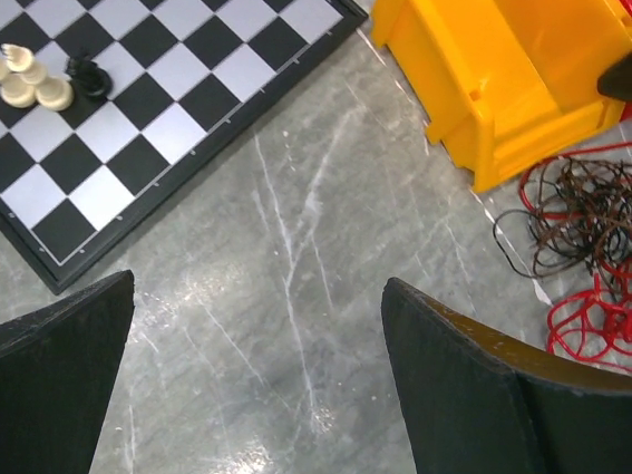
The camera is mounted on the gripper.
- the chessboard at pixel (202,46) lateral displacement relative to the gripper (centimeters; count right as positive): -5
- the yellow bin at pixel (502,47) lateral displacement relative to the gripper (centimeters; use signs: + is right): 19
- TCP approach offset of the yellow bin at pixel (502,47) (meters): 0.26
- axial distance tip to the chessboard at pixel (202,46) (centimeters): 24
